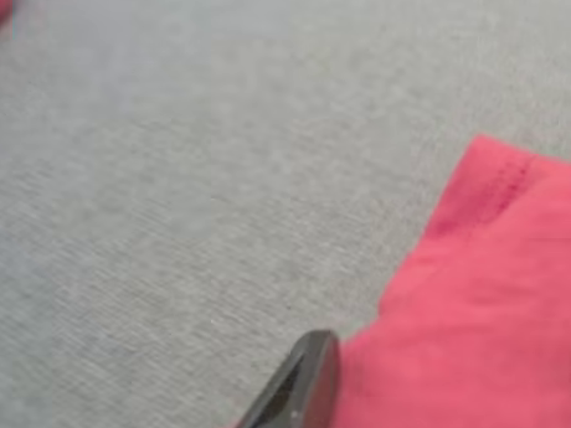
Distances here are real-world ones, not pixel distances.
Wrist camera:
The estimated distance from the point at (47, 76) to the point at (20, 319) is 10.7 cm.
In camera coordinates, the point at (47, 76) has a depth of 25.8 cm.
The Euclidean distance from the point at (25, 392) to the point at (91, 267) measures 4.0 cm.
